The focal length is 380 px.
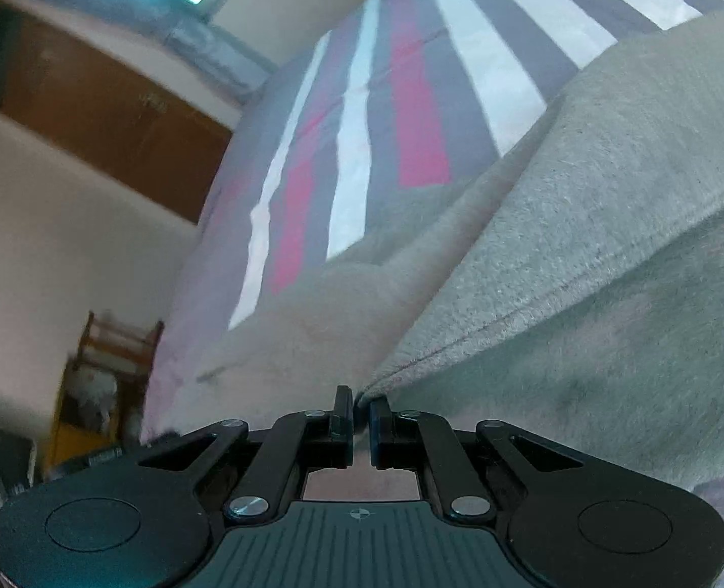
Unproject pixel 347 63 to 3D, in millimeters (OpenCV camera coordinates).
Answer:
(-29, -477, 674)

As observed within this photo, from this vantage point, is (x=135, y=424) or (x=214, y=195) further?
(x=135, y=424)

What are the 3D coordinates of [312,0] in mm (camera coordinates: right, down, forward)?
(-204, -1223, 1204)

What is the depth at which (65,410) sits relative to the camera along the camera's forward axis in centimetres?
129.7

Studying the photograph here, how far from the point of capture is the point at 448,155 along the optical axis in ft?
1.116

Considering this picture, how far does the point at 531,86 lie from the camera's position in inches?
11.61

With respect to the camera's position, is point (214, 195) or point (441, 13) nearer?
point (441, 13)

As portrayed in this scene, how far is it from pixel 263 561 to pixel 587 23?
46.9 cm

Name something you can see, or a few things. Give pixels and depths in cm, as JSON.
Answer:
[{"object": "pants", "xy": [588, 271], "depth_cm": 11.9}]

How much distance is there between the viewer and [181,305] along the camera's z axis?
74.4 cm

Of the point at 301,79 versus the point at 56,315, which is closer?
the point at 301,79

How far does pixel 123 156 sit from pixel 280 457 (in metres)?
2.456

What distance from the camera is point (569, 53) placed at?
0.275 meters

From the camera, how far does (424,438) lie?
0.082m

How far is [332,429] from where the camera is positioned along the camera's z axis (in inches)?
3.67

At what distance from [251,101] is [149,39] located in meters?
0.816

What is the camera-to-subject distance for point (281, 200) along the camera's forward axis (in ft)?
1.898

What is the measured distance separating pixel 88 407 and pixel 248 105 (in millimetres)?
1539
